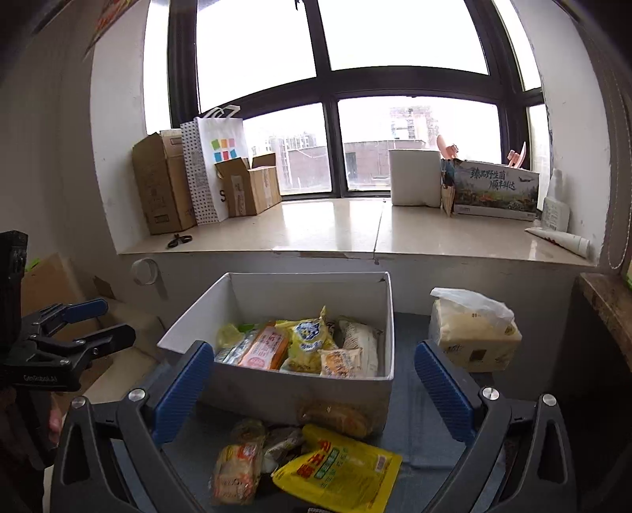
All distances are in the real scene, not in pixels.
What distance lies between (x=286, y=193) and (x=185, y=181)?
1.455 feet

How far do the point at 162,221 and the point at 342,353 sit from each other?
0.858 metres

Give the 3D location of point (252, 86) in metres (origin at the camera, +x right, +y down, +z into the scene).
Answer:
(-0.265, -0.848, 0.836)

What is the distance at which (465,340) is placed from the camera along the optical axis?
0.268 meters

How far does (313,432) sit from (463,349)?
225 mm

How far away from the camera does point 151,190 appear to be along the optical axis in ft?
2.461

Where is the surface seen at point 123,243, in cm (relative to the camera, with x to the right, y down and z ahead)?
(-74.2, -11.7, 74.3)

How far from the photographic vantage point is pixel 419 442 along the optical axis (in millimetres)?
220

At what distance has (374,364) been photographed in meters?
0.295

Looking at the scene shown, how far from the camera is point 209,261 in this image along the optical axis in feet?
1.819

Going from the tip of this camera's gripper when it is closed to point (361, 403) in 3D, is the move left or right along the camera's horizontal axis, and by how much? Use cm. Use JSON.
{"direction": "right", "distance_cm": 4.8}

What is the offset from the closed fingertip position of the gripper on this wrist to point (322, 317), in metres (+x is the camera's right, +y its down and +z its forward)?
(0.015, 0.026, 0.211)

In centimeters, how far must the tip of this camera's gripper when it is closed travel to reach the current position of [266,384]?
13.5

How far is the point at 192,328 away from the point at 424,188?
707 mm

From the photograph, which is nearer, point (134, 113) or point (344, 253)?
point (344, 253)

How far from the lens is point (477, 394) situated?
63 millimetres

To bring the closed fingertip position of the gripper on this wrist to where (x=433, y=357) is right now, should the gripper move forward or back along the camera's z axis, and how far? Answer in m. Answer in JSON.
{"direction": "back", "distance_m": 0.039}

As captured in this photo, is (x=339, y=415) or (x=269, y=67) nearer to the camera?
(x=339, y=415)

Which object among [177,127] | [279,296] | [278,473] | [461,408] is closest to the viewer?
[461,408]

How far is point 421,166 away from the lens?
62.5 cm

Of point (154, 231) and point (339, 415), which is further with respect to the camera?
point (154, 231)

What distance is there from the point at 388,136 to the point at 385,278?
0.710 m

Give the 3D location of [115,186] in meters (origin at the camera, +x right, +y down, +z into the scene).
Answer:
(-0.758, -0.335, 0.666)

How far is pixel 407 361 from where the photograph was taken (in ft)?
1.131

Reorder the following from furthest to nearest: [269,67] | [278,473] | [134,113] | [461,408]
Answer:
1. [269,67]
2. [134,113]
3. [278,473]
4. [461,408]

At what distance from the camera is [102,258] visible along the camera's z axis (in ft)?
2.598

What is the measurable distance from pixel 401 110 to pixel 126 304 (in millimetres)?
1410
